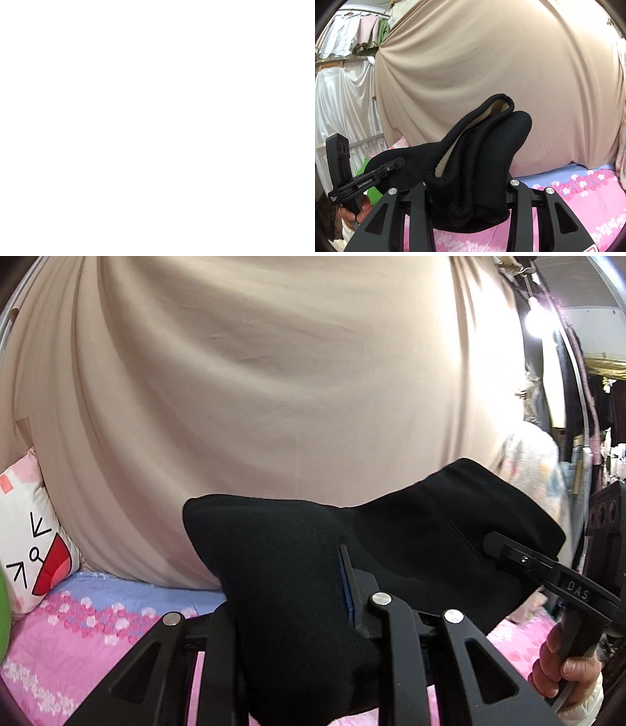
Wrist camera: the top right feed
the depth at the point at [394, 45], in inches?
19 in.
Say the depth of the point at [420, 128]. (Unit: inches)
24 in.
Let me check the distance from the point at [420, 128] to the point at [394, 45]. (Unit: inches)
22 in.
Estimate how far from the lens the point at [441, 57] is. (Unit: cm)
39 cm.
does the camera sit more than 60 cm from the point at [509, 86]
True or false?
False.
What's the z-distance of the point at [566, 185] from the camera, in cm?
35 cm.
